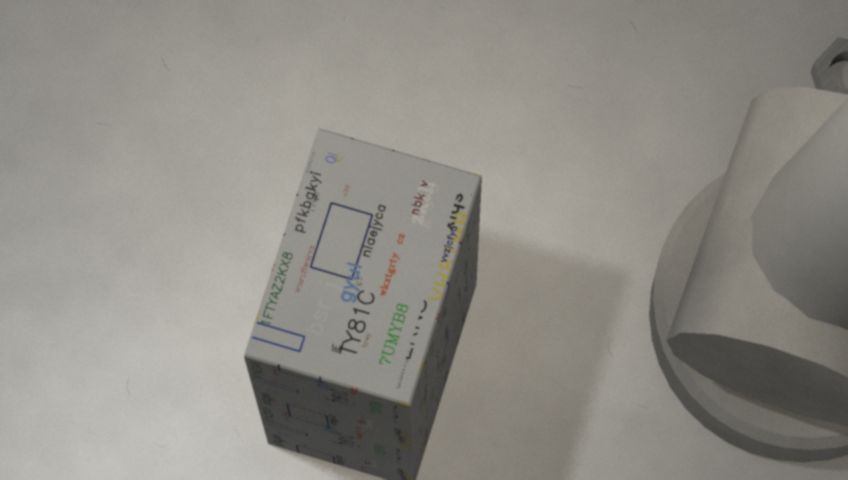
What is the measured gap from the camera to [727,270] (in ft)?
3.800

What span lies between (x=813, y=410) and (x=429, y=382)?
14.9cm

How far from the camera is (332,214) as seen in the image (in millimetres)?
1122

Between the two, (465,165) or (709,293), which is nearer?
(709,293)

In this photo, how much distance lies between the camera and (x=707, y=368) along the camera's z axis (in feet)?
3.944

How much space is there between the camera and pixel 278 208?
129.5cm

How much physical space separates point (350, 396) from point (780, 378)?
0.166m

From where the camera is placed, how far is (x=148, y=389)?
4.188 feet

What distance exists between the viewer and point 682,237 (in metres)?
1.255

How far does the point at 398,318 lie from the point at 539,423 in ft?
0.574

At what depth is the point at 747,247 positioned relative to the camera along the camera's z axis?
1155mm

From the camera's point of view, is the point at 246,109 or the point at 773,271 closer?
the point at 773,271

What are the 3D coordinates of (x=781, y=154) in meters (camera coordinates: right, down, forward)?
(0.130, -0.031, 1.163)

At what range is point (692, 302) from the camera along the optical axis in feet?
3.825

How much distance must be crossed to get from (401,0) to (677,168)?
133 millimetres

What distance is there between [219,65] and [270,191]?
5.8 centimetres

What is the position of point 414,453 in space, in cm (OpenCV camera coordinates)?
(-0.4, 8.1, 120.7)

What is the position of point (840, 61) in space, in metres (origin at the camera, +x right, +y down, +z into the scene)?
(0.170, -0.073, 1.309)

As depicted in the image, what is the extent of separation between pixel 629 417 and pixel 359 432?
5.43 inches

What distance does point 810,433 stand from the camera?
4.054ft
